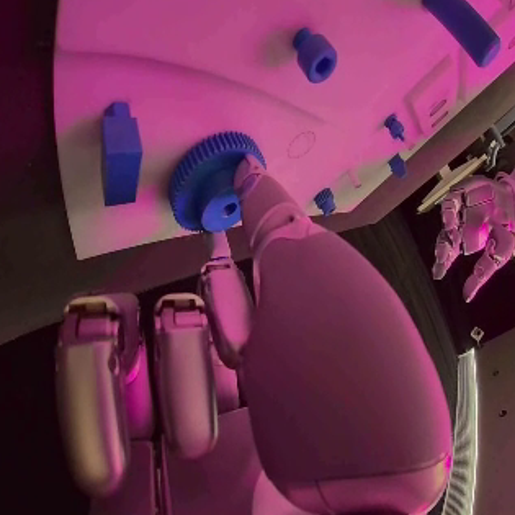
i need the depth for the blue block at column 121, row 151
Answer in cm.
5.9 centimetres.
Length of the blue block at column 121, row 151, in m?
0.033 metres.
